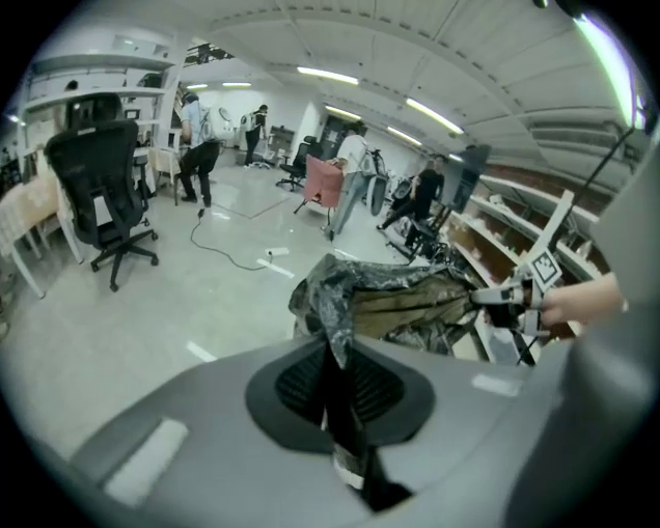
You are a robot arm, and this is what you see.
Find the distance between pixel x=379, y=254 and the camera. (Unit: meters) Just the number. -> 2.24
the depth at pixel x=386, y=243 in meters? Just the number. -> 2.70
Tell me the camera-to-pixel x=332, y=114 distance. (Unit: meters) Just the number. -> 3.85
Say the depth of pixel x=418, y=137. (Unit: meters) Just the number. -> 3.66
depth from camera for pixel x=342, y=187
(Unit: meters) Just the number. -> 1.70
